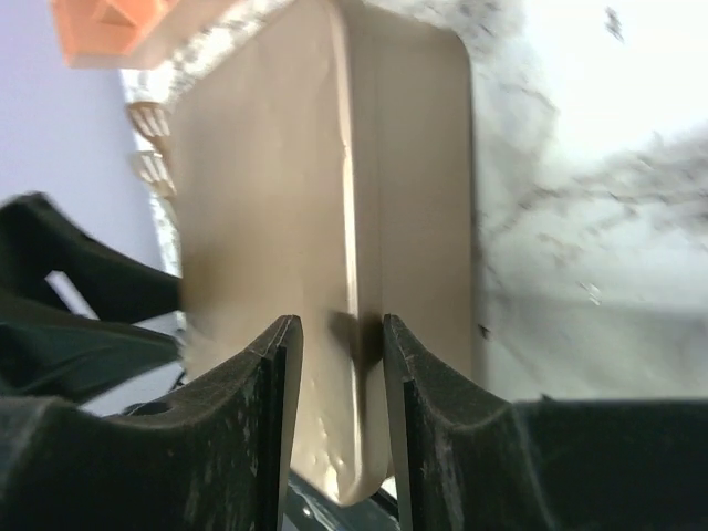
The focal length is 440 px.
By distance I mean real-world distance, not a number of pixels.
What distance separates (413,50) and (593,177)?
74 mm

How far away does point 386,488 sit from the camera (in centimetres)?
30.0

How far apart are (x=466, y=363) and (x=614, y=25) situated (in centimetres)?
13.3

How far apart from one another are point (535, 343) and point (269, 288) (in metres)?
0.112

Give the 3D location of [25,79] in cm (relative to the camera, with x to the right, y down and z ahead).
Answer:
(-48.2, -27.6, 62.3)

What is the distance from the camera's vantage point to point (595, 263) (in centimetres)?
14.5

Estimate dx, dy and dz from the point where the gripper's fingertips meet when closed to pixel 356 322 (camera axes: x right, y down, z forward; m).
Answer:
(0.006, -0.002, -0.004)

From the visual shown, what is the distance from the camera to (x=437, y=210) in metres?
0.166

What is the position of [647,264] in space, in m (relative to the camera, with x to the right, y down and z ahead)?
(0.089, -0.001, 0.132)

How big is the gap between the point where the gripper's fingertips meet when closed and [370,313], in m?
0.011

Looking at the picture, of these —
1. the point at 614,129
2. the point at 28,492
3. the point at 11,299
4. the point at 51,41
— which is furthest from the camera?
the point at 51,41

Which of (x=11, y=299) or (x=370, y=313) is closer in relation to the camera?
(x=370, y=313)

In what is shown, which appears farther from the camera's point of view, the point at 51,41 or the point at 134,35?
the point at 51,41

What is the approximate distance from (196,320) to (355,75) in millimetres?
177

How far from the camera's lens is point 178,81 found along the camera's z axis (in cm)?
45.0

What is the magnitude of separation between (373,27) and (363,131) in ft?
0.113

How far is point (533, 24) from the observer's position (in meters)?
0.143

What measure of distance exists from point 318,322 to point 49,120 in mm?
702

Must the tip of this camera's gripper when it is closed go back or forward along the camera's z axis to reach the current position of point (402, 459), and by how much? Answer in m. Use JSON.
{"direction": "back", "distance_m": 0.063}

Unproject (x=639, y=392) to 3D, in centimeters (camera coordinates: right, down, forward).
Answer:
(9.4, 4.1, 14.2)

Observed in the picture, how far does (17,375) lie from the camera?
0.738 feet

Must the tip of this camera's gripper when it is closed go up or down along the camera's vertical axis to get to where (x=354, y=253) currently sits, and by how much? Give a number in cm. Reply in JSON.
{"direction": "up", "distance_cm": 2.4}

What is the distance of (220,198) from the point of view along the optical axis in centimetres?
21.7

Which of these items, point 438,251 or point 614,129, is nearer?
point 614,129

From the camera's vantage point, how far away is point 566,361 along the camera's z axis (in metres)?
0.162

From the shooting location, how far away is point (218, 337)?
9.21 inches

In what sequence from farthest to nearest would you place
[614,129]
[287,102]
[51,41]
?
[51,41], [287,102], [614,129]
